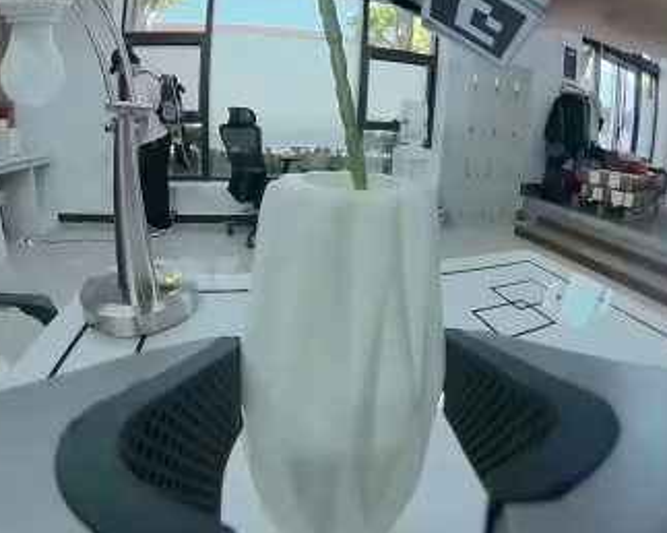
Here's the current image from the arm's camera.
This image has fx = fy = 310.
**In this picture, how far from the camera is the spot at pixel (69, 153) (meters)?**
2.476

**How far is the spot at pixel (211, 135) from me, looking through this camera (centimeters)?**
293.1

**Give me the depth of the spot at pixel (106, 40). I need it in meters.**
2.094

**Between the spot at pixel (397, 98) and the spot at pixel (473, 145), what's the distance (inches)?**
41.8

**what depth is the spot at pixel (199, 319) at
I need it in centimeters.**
38.4

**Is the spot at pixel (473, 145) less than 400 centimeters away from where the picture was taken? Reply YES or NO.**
YES

